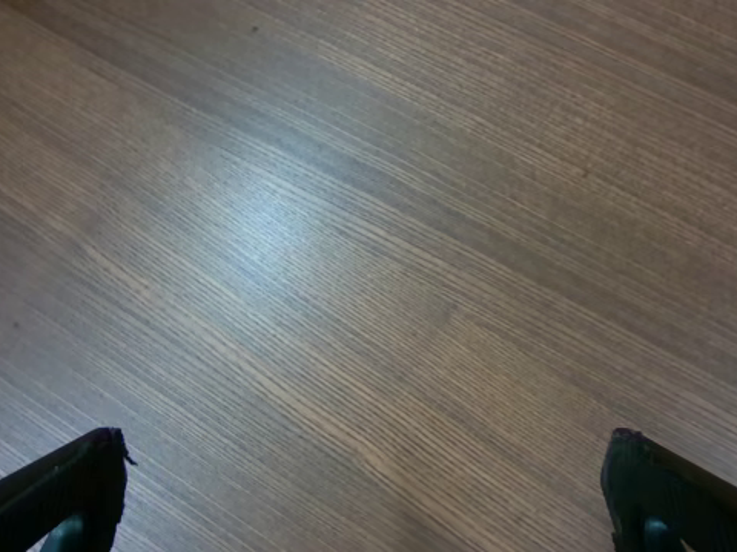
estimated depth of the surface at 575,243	0.27 m
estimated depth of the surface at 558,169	0.28 m
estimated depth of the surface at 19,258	0.30 m
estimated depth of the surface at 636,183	0.28 m
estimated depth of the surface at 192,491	0.27 m
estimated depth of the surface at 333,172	0.29 m
